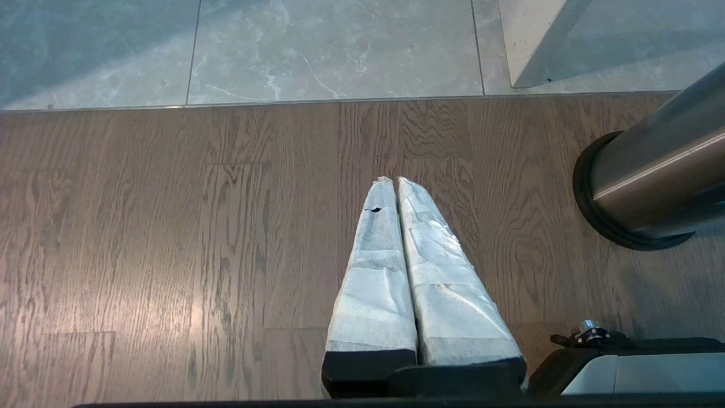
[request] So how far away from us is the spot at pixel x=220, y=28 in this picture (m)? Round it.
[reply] 0.80
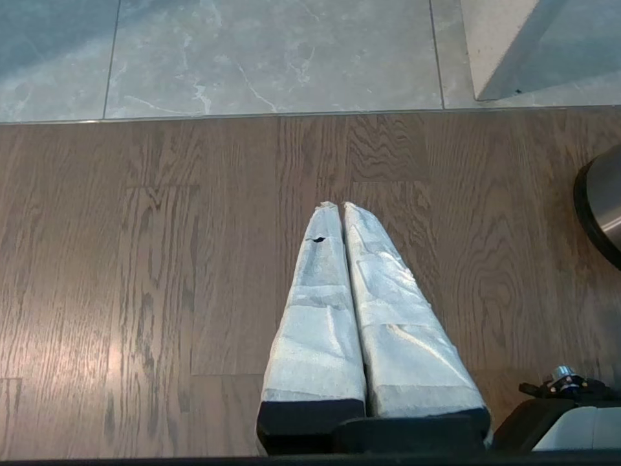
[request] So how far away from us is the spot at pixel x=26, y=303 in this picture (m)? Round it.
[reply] 0.64
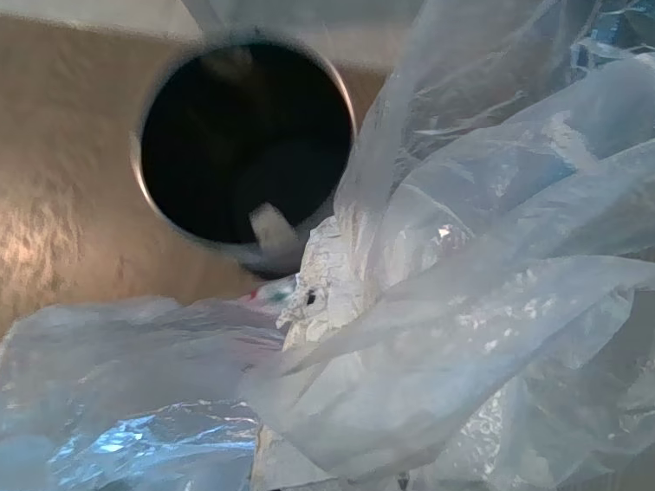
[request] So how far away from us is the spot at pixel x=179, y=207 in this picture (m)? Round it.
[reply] 0.53
